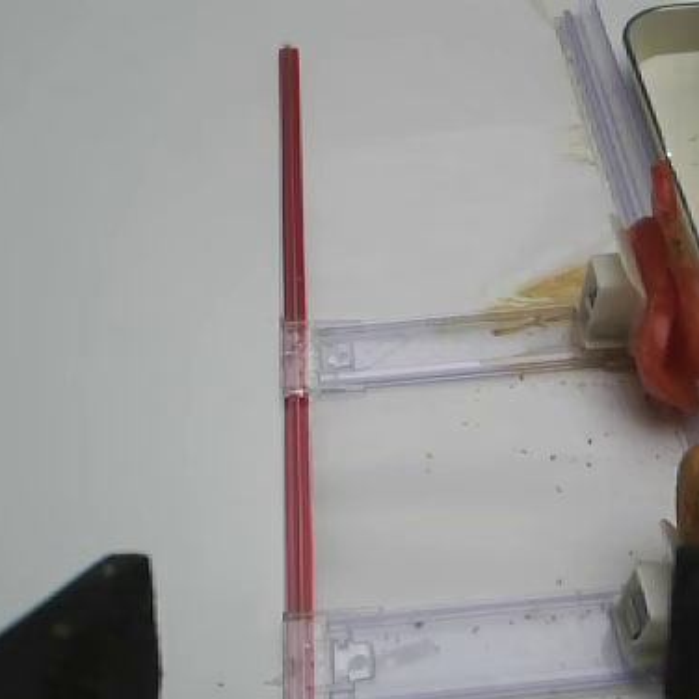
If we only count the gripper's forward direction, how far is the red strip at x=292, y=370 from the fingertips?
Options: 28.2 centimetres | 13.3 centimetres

28.2 centimetres

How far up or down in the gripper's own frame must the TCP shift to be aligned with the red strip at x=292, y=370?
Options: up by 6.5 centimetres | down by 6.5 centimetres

down by 6.5 centimetres

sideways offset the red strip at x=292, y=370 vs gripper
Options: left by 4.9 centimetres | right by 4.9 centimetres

left by 4.9 centimetres

